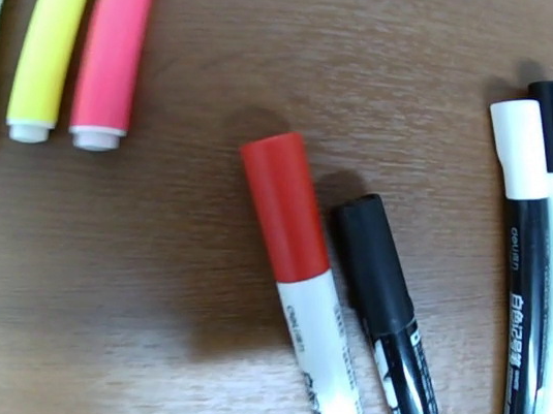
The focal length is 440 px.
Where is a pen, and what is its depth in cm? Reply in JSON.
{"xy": [366, 248], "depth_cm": 11.8}
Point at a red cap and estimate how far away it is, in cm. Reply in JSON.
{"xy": [277, 169], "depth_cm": 10.9}
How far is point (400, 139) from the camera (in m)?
0.126
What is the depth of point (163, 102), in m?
0.113
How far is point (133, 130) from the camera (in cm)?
11.3
